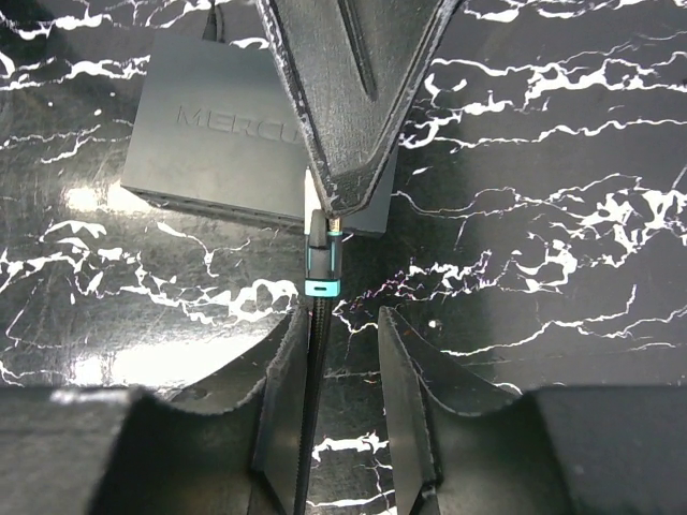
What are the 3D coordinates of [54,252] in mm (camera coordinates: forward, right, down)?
(260, -184, -6)

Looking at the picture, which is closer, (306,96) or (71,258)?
(306,96)

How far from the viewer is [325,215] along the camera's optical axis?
0.442ft

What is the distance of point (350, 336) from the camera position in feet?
0.883

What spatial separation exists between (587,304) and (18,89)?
0.401 m

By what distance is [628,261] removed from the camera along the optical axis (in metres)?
0.289

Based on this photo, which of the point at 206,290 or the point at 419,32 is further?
the point at 206,290

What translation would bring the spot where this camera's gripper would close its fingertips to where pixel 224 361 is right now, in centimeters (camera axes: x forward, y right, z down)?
(11.3, -7.5, 4.2)

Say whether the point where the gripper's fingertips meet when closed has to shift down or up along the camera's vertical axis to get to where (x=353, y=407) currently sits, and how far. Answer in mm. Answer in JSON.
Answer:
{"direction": "down", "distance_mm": 72}

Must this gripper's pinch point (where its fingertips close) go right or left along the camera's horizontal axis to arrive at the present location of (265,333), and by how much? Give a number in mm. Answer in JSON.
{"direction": "left", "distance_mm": 50}

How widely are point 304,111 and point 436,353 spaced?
77mm

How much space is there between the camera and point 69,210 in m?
0.263

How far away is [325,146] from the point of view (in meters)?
0.125

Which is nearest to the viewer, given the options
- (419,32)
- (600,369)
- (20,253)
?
(419,32)

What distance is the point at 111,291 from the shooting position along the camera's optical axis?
10.26 inches

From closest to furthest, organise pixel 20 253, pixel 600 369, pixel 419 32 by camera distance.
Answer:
pixel 419 32, pixel 20 253, pixel 600 369

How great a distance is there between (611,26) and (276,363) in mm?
358

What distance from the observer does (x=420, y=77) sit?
0.123m

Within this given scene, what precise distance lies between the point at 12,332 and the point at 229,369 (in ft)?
0.797

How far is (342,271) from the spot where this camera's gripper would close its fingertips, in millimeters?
125

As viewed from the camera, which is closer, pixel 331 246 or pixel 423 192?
pixel 331 246

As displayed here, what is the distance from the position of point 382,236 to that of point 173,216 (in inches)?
5.33

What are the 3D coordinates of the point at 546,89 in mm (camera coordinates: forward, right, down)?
(297, 142, -123)

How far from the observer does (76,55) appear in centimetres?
27.4

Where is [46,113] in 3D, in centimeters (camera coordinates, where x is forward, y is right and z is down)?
(26.9, -19.5, -9.6)

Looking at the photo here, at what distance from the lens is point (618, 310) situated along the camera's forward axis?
0.936ft

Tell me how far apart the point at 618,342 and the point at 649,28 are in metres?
0.233
